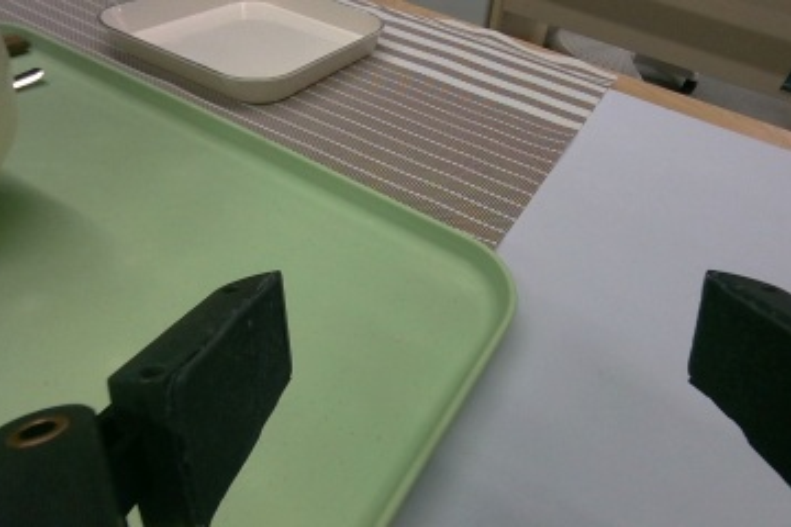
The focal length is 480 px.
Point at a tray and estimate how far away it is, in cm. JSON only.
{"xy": [253, 49], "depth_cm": 34.4}
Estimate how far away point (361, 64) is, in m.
0.35
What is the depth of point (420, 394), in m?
0.17
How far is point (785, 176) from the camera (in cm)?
31.8
